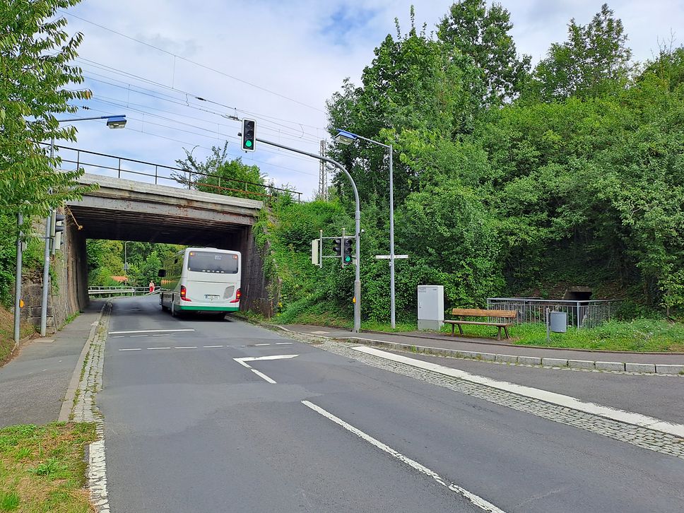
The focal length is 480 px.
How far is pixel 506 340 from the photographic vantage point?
14.7m

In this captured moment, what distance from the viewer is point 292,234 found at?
2870 centimetres

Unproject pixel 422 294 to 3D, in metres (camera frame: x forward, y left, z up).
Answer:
(18.05, -3.01, -1.42)

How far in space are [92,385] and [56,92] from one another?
543 cm

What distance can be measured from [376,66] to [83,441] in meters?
28.4

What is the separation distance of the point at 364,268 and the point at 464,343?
22.5 ft

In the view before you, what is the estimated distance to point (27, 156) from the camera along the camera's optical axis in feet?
26.5

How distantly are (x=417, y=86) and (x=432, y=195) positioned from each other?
8.78 metres

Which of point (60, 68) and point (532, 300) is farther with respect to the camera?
point (532, 300)

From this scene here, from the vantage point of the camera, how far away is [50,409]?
23.0ft

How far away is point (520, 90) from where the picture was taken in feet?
122

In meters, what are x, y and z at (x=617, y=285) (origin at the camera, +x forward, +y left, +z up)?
(19.42, -11.10, -1.18)

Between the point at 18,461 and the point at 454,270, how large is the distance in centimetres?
1623

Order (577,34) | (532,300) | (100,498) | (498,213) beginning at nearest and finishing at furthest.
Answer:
(100,498) → (532,300) → (498,213) → (577,34)

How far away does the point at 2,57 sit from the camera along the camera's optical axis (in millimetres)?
7367

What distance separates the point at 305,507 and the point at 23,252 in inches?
690

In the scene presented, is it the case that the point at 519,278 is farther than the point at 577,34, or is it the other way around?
the point at 577,34

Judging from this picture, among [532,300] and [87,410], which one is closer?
[87,410]

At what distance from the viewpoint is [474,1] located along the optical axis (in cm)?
3884

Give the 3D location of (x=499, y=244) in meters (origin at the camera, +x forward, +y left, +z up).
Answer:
(19.67, -6.42, 0.48)

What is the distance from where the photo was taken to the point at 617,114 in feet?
70.4

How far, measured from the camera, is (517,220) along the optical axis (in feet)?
67.7

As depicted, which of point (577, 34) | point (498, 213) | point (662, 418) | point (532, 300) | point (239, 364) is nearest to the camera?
point (662, 418)
